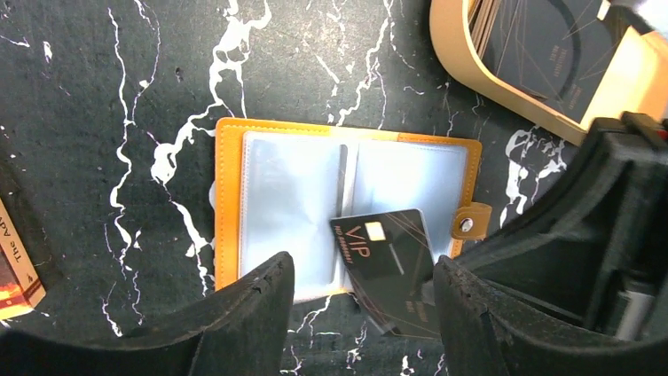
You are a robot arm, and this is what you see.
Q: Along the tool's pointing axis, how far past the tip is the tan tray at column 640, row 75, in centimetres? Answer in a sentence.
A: Along the tool axis, the tan tray at column 640, row 75 sits beyond the tool tip by 16.6 centimetres.
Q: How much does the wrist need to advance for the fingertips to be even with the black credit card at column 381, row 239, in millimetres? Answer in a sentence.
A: In the pointing direction, the distance still to close between the jaws and the black credit card at column 381, row 239 is 41 millimetres.
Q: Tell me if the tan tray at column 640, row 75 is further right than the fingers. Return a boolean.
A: True
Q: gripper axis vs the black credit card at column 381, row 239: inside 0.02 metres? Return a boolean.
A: False
